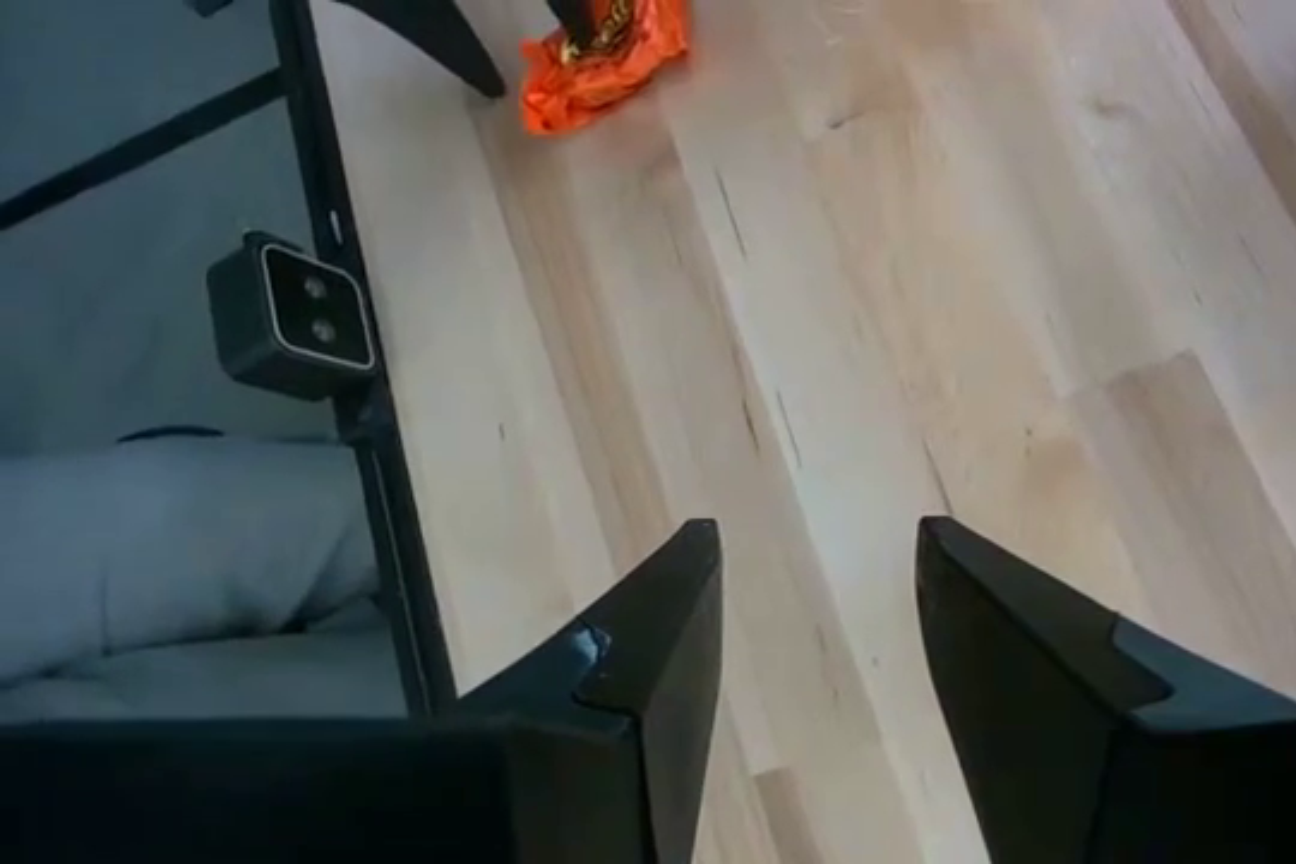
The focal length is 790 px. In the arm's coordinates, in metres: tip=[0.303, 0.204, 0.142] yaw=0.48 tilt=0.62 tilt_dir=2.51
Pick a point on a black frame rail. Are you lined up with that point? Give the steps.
Black frame rail: at (361, 411)
Where the gripper would land if lowered straight down: (938, 568)
Error right in the picture ~ -0.215 m
Error up in the picture ~ 0.060 m
Picture right, in the arm's axes = (cos(yaw), sin(yaw)) = (cos(0.48), sin(0.48)) = (0.887, 0.462)
Picture up, in the arm's axes = (-sin(yaw), cos(yaw)) = (-0.462, 0.887)
Move = error right * picture right + error up * picture up = -0.215 * (0.887, 0.462) + 0.060 * (-0.462, 0.887) = (-0.218, -0.046) m
New position = tip + move = (0.303, 0.204) + (-0.218, -0.046) = (0.085, 0.158) m
Length of the move = sqrt((-0.218)**2 + (-0.046)**2) = 0.223 m
Lined up (within 0.02 m)? 0.223 >= 0.02, so no
